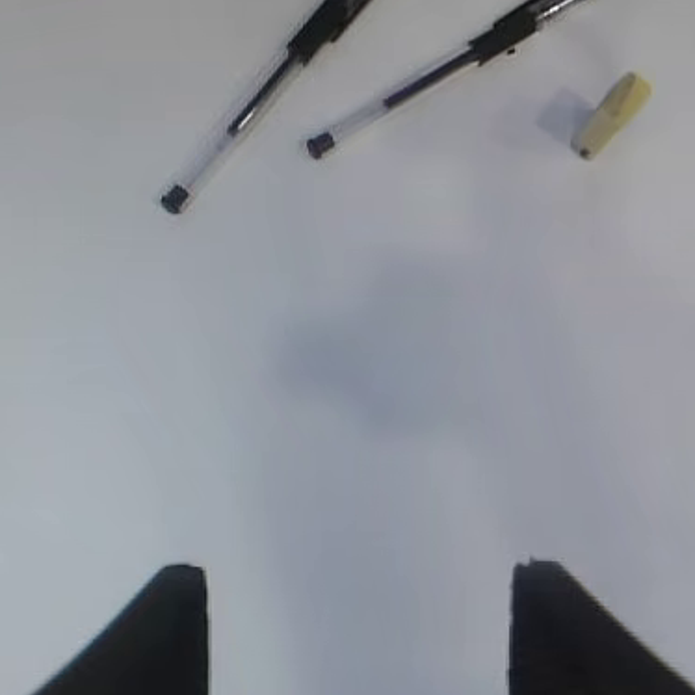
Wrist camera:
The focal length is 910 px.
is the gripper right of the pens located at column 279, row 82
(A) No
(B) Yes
B
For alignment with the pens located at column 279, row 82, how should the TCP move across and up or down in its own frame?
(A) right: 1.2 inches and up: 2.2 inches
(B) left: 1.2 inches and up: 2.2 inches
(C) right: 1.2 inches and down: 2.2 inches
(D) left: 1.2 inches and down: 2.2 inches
B
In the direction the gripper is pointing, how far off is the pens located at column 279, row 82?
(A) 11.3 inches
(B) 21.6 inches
A
